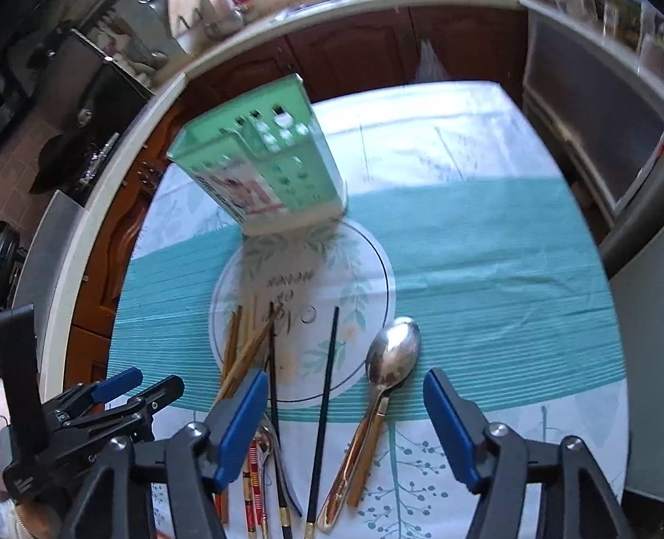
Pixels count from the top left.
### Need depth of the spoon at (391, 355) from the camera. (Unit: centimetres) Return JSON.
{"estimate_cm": 20.4}

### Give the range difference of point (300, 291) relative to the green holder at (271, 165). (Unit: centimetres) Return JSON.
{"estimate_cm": 4.3}

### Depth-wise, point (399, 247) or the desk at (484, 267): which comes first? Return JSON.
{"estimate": "desk at (484, 267)"}

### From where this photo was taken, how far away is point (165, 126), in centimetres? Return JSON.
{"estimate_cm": 62.0}

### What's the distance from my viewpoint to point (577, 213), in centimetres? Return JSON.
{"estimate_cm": 21.3}

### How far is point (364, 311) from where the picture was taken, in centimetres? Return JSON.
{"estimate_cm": 24.4}

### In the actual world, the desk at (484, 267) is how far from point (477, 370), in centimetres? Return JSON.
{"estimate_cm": 9.1}

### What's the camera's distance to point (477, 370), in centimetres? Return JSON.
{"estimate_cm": 19.1}

